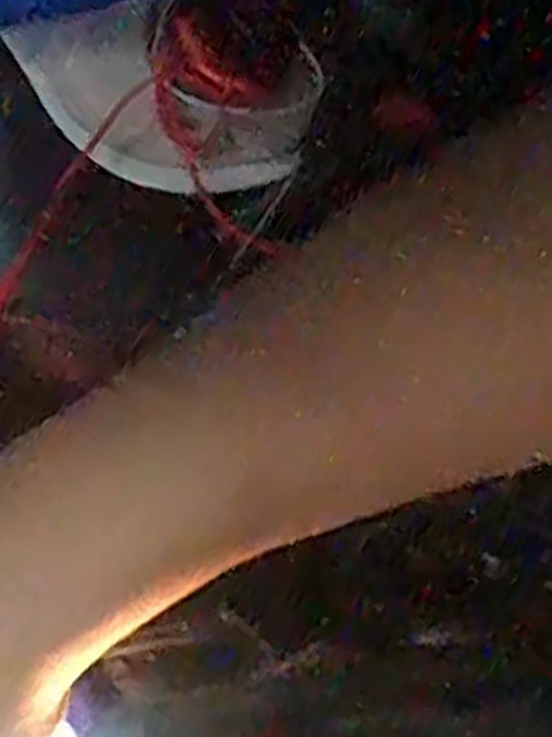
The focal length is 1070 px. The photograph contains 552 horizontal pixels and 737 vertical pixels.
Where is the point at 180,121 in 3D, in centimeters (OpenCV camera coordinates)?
(-4.1, -10.2, 43.6)

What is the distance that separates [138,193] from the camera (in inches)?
16.89

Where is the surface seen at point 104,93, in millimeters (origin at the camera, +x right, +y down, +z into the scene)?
(-71, -113, 428)

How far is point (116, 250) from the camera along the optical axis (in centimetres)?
42.5

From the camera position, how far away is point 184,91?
1.430 ft

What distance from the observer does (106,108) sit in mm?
428

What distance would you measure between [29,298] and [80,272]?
23 millimetres

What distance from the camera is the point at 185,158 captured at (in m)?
0.435

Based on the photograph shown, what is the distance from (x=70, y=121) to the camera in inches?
16.78

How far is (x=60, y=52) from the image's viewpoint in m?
0.428

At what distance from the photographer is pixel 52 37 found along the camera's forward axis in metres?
0.429

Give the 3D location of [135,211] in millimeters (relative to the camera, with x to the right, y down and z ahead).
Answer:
(-58, -64, 428)

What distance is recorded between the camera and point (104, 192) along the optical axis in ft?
1.401
